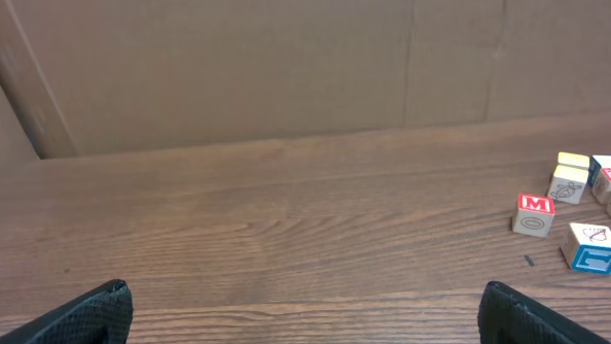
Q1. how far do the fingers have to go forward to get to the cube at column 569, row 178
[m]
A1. about 0.262 meters

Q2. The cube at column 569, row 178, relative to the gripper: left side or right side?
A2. right

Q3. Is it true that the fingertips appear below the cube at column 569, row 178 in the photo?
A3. yes

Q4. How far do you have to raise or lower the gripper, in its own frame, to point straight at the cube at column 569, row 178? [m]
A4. 0.088 meters down

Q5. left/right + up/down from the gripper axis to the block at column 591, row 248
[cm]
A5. 25.0 centimeters right, 10.5 centimeters down

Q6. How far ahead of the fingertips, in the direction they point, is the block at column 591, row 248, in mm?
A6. about 159 millimeters

